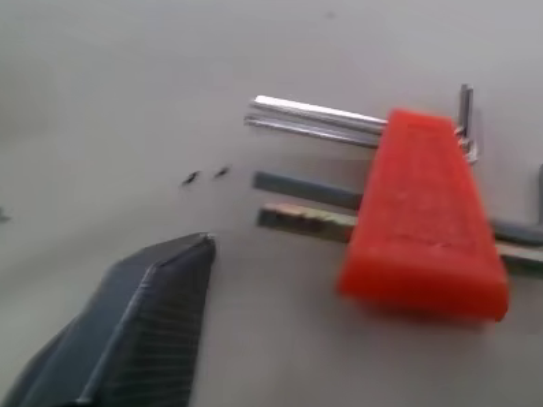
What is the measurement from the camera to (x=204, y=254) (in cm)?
9.5

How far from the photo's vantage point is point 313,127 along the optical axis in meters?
0.11

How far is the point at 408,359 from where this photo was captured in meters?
0.09

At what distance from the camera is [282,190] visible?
0.10m

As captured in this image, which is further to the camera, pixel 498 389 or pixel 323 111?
pixel 323 111

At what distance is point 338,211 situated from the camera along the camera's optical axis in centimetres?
10.4

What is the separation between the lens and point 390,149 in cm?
9.9

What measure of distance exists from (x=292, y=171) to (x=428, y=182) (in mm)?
28

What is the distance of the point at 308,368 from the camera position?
0.287ft

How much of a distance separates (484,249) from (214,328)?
4.7cm

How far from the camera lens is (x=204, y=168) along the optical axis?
4.37 inches

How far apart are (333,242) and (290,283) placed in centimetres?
1.1

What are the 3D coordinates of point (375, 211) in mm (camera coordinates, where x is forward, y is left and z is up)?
(89, -17, -1)

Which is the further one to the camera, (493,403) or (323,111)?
(323,111)

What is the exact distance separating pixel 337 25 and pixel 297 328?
0.08 metres

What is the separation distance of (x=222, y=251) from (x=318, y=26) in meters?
0.07

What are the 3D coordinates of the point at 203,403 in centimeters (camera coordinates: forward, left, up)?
(8.3, 1.1, -3.1)

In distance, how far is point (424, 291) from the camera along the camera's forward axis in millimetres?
82

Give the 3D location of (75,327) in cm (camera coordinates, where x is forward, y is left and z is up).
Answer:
(6.8, 2.4, -1.5)

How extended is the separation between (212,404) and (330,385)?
0.02m
